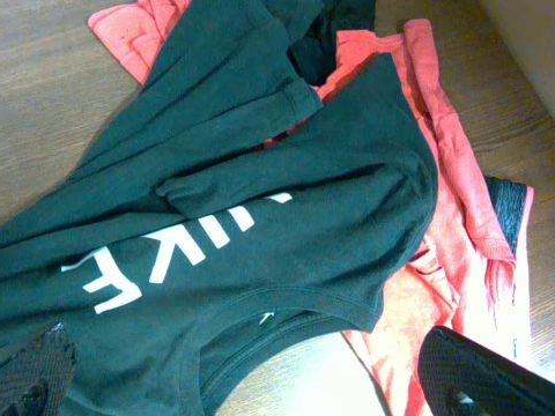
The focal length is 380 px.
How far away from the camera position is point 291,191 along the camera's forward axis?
1.292ft

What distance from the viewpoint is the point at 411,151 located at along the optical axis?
1.390 feet

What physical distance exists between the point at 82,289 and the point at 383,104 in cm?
37.9

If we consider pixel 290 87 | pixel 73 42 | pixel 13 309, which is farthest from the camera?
pixel 73 42

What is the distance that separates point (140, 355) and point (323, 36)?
1.403 feet

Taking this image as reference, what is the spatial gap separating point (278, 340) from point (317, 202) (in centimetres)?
14.9

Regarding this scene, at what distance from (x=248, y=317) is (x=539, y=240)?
36.4cm

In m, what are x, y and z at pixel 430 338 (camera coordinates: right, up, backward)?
(0.037, -0.032, -0.095)

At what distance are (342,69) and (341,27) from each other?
68 millimetres

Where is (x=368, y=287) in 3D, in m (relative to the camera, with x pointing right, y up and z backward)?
(0.090, -0.079, -0.383)

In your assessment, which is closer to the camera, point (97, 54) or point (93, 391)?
point (93, 391)

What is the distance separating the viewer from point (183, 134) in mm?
405

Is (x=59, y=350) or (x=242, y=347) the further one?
(x=242, y=347)

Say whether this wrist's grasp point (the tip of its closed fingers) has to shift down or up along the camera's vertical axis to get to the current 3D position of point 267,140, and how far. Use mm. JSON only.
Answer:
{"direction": "up", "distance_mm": 110}

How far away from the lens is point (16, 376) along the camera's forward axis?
70mm

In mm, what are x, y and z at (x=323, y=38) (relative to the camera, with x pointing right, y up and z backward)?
(57, 214, -479)

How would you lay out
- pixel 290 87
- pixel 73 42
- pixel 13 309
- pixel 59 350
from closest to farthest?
1. pixel 59 350
2. pixel 13 309
3. pixel 290 87
4. pixel 73 42

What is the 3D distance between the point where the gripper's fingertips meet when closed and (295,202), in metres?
0.294

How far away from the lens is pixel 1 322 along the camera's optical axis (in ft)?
1.096

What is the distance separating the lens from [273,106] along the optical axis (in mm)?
418

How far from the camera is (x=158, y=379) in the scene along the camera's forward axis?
13.98 inches

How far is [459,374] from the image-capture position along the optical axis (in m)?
0.083

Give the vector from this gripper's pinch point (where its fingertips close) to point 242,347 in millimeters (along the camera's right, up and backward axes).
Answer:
(-28, -110, -292)

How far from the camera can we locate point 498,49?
548 millimetres

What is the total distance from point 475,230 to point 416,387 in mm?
181

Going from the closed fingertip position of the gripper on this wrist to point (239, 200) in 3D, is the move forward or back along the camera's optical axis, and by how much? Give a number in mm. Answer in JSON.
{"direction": "forward", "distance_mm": 286}

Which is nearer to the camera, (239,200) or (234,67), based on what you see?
(239,200)
